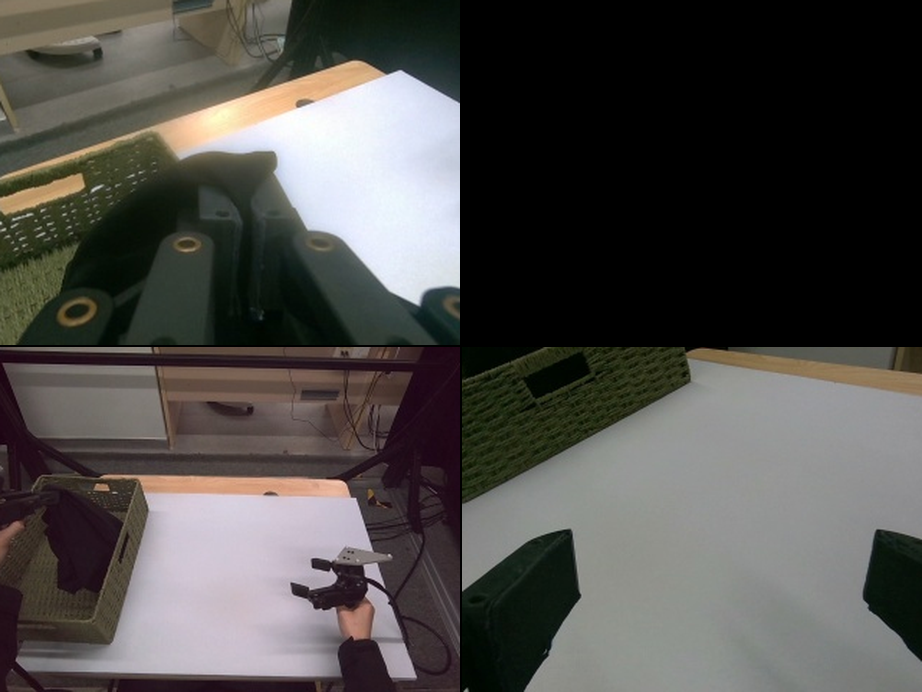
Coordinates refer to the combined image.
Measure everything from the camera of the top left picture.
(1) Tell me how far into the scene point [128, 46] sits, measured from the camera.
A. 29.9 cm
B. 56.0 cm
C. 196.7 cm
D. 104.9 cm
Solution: C. 196.7 cm
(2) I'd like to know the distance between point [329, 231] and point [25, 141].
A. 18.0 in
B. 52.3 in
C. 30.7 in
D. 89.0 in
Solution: B. 52.3 in
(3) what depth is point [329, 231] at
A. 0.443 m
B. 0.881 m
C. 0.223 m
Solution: A. 0.443 m
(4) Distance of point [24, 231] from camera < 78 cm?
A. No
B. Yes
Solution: B. Yes
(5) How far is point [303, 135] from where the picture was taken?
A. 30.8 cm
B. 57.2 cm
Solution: B. 57.2 cm
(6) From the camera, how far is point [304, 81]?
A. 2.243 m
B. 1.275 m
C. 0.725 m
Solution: C. 0.725 m
